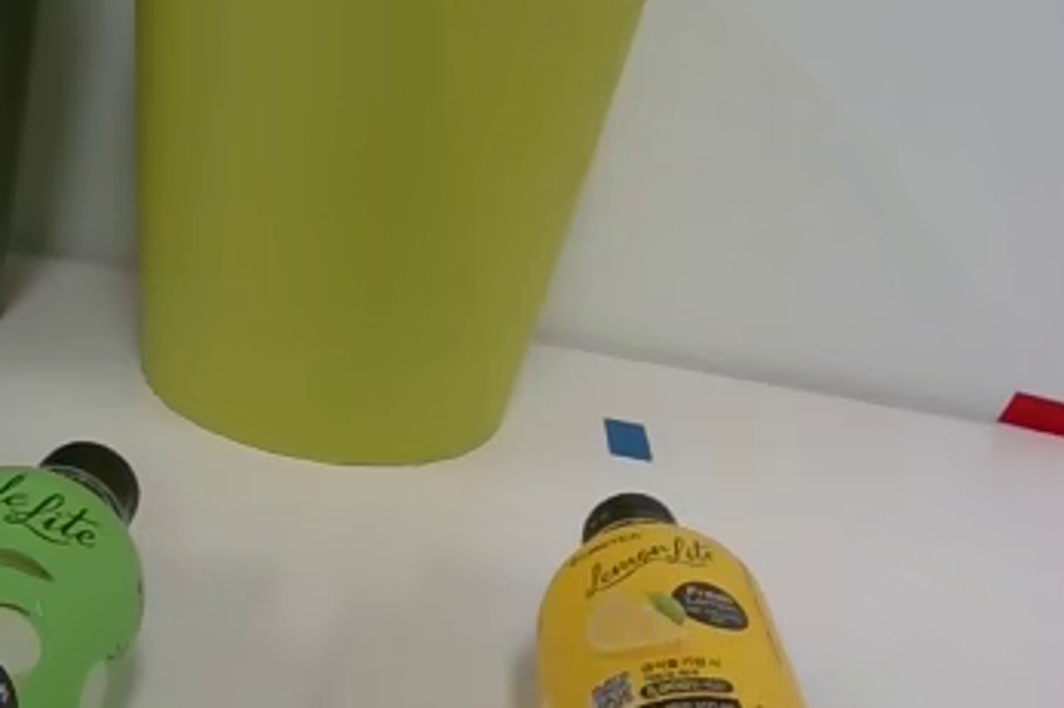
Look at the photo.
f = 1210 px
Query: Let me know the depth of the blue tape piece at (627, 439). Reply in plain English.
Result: Looking through the camera, the blue tape piece at (627, 439) is about 20.6 inches away.
